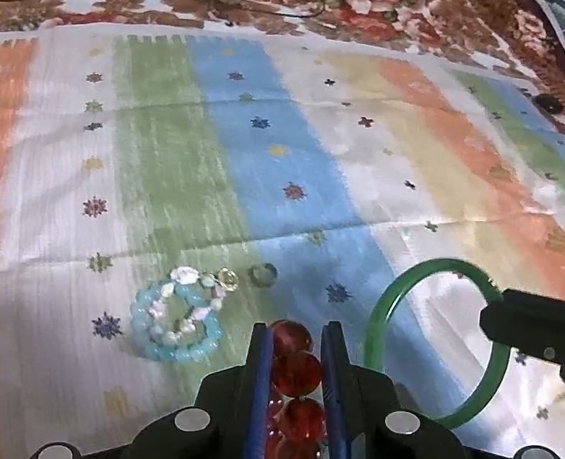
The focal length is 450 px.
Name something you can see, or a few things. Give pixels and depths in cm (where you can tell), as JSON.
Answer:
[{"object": "light blue bead bracelet", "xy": [175, 323]}, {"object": "small dark ring", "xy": [261, 274]}, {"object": "red bead bracelet", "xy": [293, 374]}, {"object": "striped cloth", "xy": [158, 157], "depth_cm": 42.9}]

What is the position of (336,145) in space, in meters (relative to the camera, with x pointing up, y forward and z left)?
(0.098, 0.510, -0.063)

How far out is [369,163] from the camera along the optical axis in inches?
19.70

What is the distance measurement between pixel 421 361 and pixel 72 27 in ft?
2.10

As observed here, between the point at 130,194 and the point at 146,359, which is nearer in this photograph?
the point at 146,359

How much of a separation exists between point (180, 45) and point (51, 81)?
204mm

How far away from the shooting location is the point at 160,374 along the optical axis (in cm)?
28.5

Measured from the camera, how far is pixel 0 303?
280 mm

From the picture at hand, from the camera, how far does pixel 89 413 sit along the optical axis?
0.816 feet

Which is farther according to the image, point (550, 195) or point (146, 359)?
point (550, 195)

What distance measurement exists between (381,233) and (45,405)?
0.33m

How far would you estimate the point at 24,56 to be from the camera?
496mm

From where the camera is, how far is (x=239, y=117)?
50.8 cm

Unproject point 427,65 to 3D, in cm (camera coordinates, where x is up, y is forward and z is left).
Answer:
(31.9, 79.0, -28.0)

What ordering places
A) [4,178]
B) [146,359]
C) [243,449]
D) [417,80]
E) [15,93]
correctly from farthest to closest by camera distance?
[417,80]
[15,93]
[4,178]
[146,359]
[243,449]

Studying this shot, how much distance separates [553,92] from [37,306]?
1.16m

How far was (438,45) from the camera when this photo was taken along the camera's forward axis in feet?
2.96

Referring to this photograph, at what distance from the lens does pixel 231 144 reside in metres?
0.47
